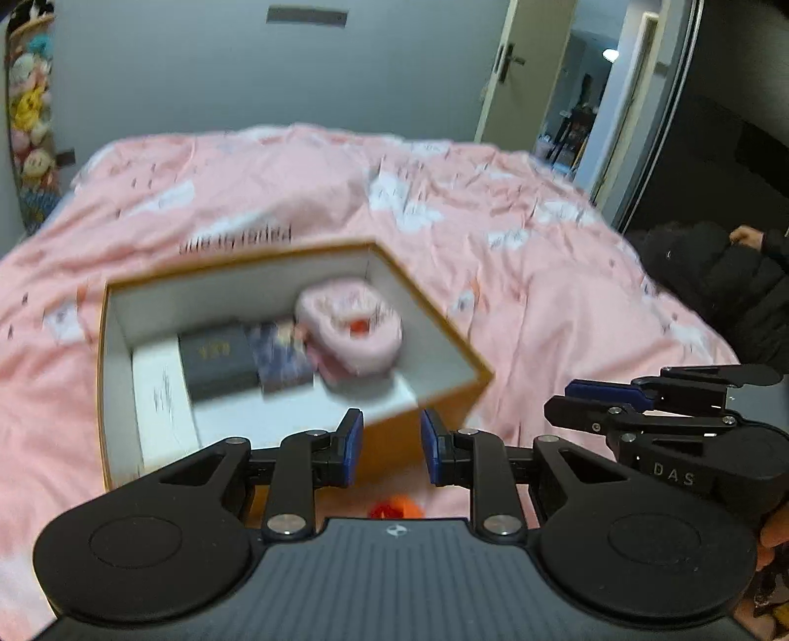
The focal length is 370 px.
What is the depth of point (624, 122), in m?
2.376
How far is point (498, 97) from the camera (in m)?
1.717
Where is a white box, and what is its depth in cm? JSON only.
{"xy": [158, 394], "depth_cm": 28.5}
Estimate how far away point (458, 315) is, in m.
0.454
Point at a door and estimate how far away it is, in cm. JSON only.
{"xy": [513, 74], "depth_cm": 164.2}
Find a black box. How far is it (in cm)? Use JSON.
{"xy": [216, 359], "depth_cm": 32.9}
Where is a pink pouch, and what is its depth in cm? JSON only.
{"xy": [355, 350], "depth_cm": 35.0}
